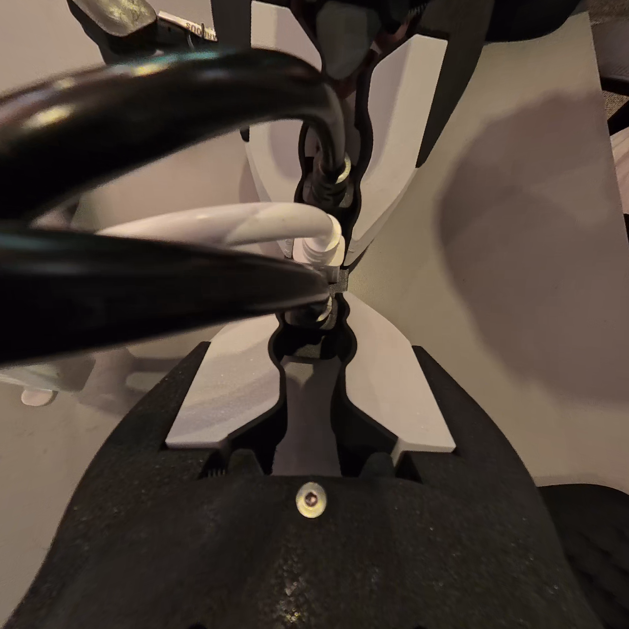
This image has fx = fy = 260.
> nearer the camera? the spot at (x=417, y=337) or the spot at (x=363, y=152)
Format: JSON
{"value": "spot at (x=363, y=152)"}
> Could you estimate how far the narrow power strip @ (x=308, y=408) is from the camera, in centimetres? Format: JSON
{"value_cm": 16.8}
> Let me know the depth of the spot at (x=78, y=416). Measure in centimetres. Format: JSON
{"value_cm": 16.0}
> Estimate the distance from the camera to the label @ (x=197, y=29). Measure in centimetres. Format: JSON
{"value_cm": 15.3}
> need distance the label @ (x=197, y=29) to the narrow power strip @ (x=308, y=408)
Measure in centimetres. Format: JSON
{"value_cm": 23.5}
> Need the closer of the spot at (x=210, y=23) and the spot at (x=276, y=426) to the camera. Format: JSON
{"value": "spot at (x=276, y=426)"}
